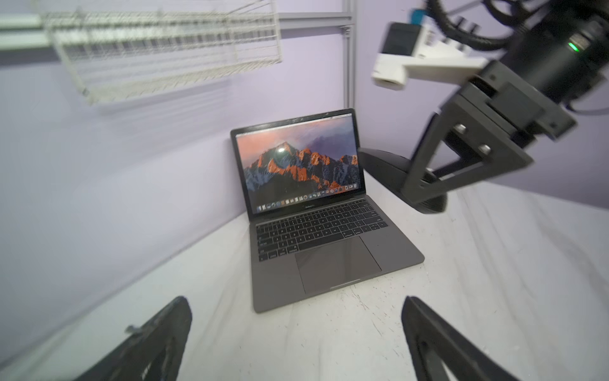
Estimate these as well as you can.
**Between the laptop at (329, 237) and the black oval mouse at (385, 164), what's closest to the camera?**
The black oval mouse, by the look of it.

